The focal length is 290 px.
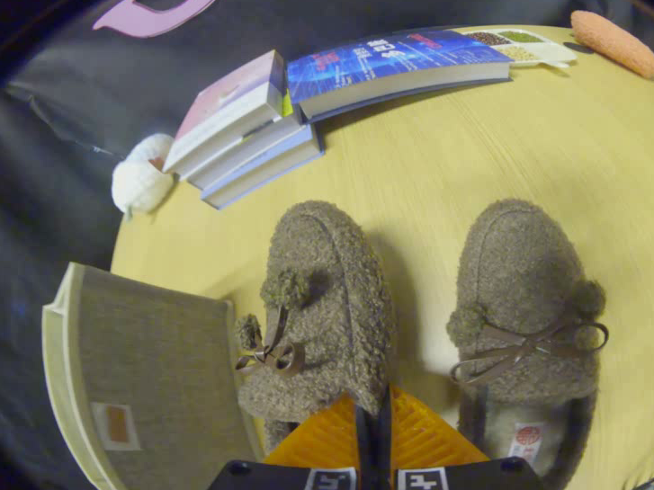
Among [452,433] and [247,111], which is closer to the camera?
[452,433]

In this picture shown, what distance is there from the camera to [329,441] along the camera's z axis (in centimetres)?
8.4

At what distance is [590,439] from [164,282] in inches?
21.31

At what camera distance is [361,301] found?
12.8 cm

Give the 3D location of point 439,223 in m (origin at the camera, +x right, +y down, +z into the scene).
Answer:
(0.093, -0.022, 0.233)

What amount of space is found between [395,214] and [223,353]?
22.0 cm

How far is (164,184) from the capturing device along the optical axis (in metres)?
0.460

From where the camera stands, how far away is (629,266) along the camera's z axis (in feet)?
0.451

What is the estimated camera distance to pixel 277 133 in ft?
1.005

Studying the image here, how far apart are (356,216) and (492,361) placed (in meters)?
0.195

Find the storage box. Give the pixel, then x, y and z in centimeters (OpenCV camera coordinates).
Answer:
(154, 384), at (-13.5, 10.9, 16.8)

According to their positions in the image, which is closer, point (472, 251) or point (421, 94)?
point (472, 251)

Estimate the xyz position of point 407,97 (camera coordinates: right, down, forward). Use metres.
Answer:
(0.089, -0.214, 0.315)

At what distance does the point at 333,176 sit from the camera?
0.308 m

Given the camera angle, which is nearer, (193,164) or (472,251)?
(472,251)

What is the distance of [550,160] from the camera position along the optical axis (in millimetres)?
204

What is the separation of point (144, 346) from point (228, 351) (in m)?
0.102

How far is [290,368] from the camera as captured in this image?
0.392 ft

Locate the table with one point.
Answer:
(649, 215)
